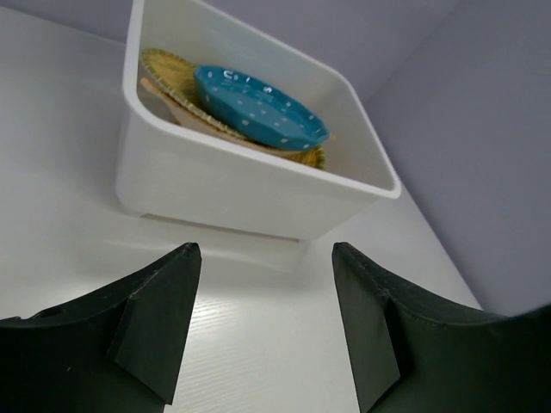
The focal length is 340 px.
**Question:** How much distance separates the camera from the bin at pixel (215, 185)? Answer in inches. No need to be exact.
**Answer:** 14

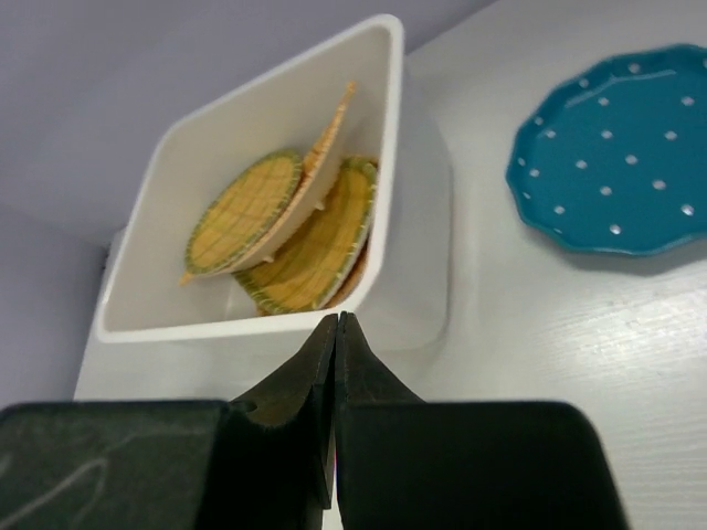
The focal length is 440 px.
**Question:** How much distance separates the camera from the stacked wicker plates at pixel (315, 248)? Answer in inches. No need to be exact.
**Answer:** 18

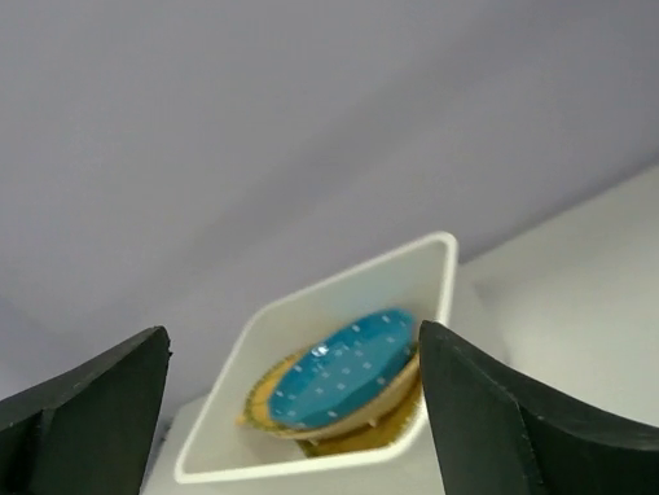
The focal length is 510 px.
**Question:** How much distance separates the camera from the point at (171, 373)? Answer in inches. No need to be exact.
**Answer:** 41

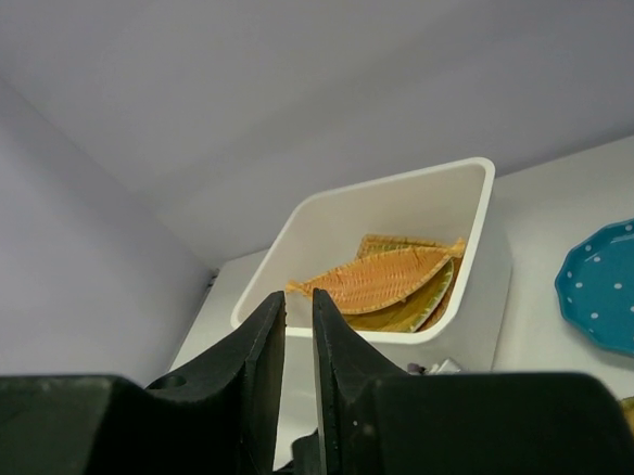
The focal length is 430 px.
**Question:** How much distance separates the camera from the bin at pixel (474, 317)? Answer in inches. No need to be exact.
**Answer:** 18

